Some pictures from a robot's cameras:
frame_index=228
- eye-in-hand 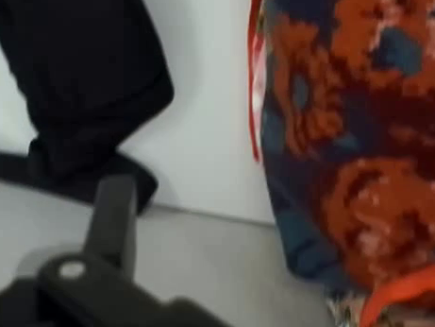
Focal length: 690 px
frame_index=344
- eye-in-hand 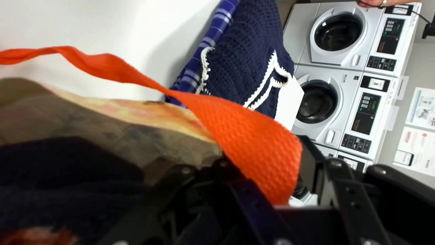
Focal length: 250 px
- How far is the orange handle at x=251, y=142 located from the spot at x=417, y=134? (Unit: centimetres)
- 258.4 centimeters
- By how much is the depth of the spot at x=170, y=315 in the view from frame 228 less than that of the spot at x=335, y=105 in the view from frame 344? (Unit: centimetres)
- 209.1 centimeters
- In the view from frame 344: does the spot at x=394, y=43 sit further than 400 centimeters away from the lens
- no
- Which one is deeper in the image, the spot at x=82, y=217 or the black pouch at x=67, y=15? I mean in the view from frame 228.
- the spot at x=82, y=217
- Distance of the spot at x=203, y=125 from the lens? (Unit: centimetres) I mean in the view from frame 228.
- 72.3 centimeters
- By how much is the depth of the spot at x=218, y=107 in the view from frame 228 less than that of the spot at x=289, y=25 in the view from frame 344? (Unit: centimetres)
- 189.6 centimeters
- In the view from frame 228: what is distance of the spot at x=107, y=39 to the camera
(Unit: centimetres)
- 63.9 centimeters
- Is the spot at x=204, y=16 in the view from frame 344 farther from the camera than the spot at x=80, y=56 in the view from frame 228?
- no
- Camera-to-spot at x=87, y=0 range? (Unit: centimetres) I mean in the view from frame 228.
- 62.0 centimeters
